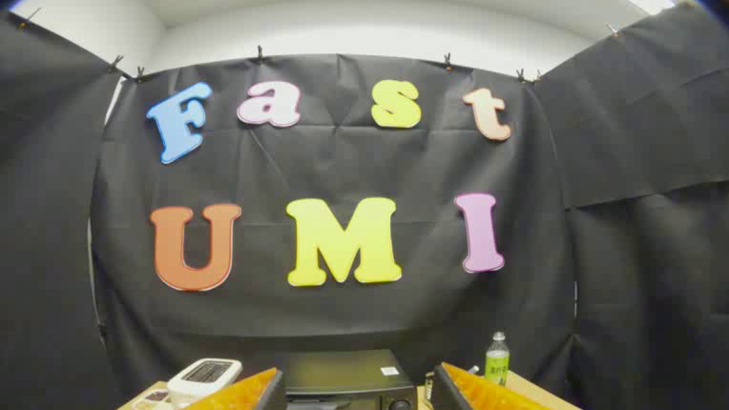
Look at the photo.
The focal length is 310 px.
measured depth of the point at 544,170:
1147 millimetres.
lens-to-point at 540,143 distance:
1200 millimetres.
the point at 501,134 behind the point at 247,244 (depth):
286 millimetres.
